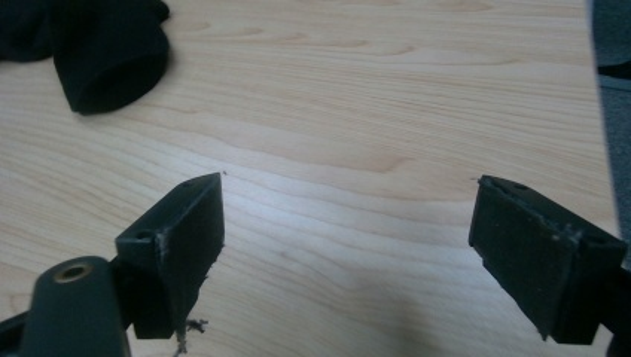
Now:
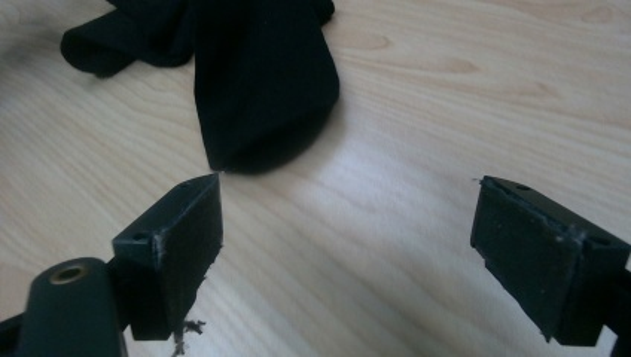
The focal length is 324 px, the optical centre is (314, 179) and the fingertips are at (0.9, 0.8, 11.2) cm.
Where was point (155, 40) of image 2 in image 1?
[18, 40]
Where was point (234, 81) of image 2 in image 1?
[88, 54]
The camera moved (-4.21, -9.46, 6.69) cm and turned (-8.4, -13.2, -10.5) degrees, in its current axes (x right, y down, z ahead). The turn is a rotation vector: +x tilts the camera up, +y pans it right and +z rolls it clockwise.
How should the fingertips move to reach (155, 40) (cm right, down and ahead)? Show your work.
Match in image 1: (18, 40)
Lens distortion: small
Corrected for the turn = (18, 40) rotated by (8.4, 13.2, 10.5) degrees = (146, -36)
Shift in y = -36 - 40 = -76 px
Pixels from centre = -36 - 179 = -215 px
Depth = (focal length × move down - pixels from centre × move ahead) / shift = (324 × (-9.46) - (-215) × 6.69) / (-76) = (-3065.04 - (-1438.35)) / (-76) = -1626.69 / (-76) = 21.4 cm
Right of the camera = (x - centre x) × depth / focal length = (155 - 314) × 21.4 / 324 = -10.5 cm
Down from the camera = (y - centre y) × depth / focal length = (40 - 179) × 21.4 / 324 = -9.2 cm
Offset = (right, down, depth) - fingertips = (-10.5, -9.2, 21.4) - (0.9, 0.8, 11.2) = (-11.4, -10.0, 10.2) cm
Would closing now pinch that exact spot? no
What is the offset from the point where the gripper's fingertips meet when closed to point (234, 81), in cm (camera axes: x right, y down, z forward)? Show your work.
Match in image 1: (88, 54)
Lens distortion: small
Corrected for the turn = (88, 54) rotated by (8.4, 13.2, 10.5) degrees = (201, -17)
Shift in y = -17 - 81 = -98 px
Pixels from centre = -17 - 179 = -196 px
Depth = (focal length × move down - pixels from centre × move ahead) / shift = (324 × (-9.46) - (-196) × 6.69) / (-98) = (-3065.04 - (-1311.24)) / (-98) = -1753.8 / (-98) = 17.9 cm
Right of the camera = (x - centre x) × depth / focal length = (234 - 314) × 17.9 / 324 = -4.4 cm
Down from the camera = (y - centre y) × depth / focal length = (81 - 179) × 17.9 / 324 = -5.4 cm
Offset = (right, down, depth) - fingertips = (-4.4, -5.4, 17.9) - (0.9, 0.8, 11.2) = (-5.3, -6.2, 6.7) cm
Would closing now pinch that exact spot? no
